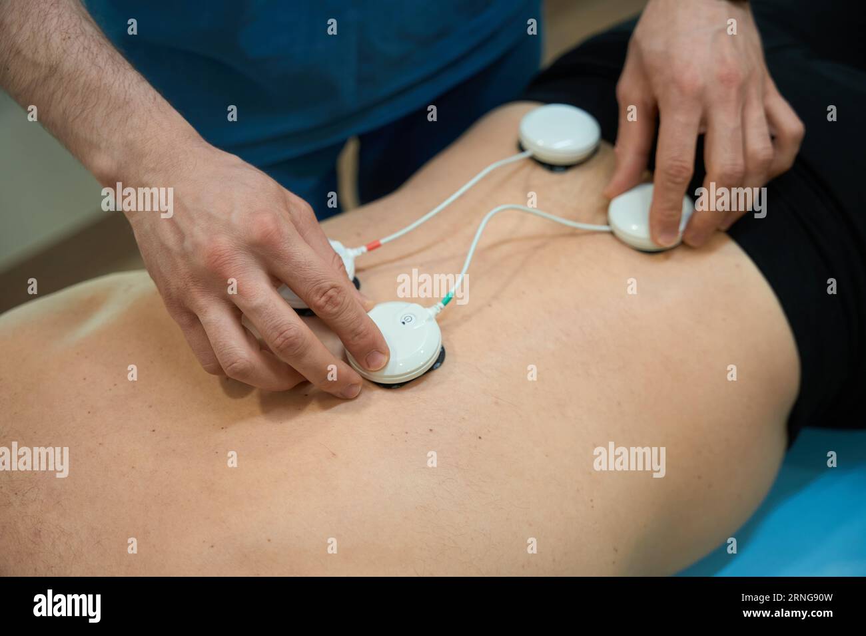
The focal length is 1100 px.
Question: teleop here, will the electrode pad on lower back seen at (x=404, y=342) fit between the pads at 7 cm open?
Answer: Yes.

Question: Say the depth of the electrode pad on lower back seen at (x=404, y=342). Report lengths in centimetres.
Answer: Approx. 62.6 cm.

